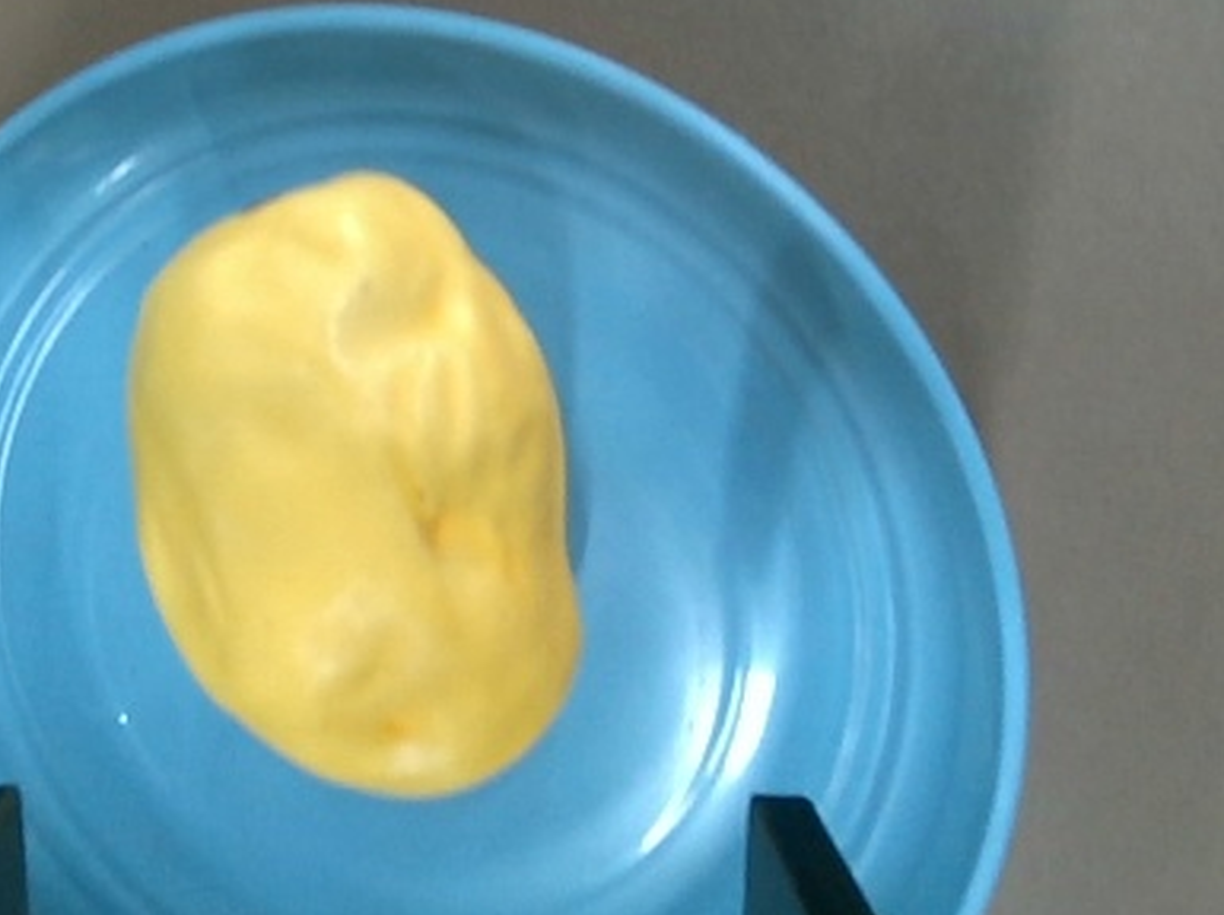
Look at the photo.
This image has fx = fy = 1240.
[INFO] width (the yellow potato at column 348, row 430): 2.3 inches
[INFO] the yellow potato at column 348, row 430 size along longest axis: 3.3 inches
